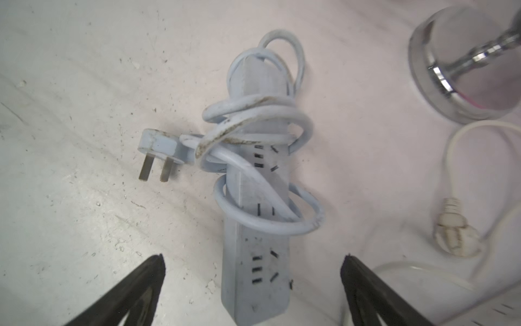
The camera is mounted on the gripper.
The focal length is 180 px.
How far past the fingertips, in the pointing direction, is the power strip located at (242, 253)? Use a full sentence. Along the gripper's pointing direction, the power strip located at (242, 253) lies ahead of the fingertips by 1.5 cm.
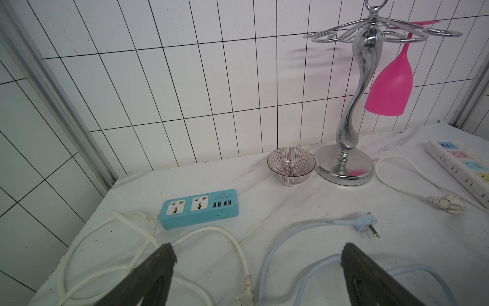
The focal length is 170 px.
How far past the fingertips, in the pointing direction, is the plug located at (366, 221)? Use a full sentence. Along the gripper's pointing direction, the plug located at (366, 221) lies ahead of the fingertips by 16.6 cm.
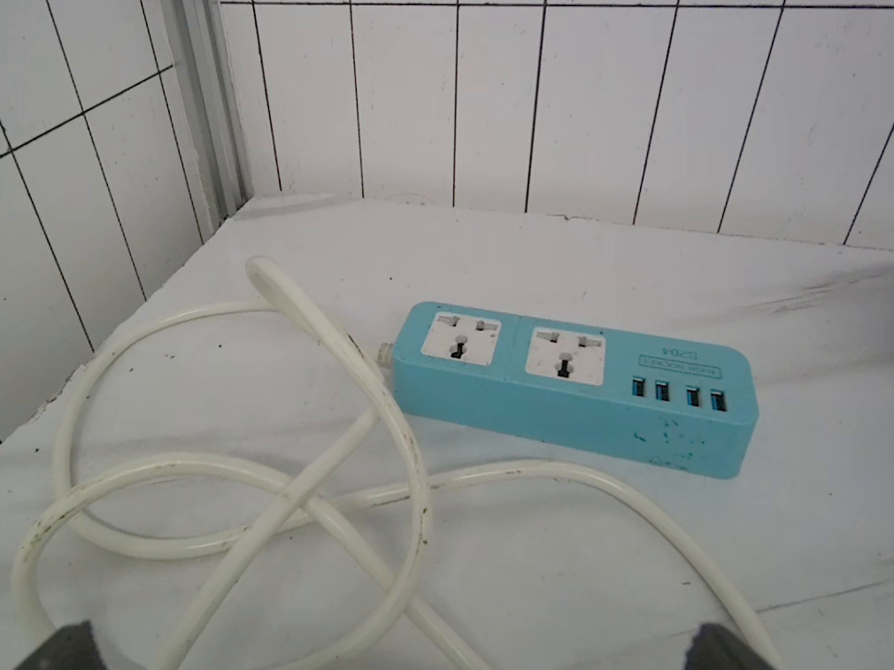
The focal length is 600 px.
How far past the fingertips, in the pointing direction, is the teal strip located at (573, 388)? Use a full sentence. Along the gripper's pointing direction, the teal strip located at (573, 388) lies ahead of the fingertips by 14.9 cm.
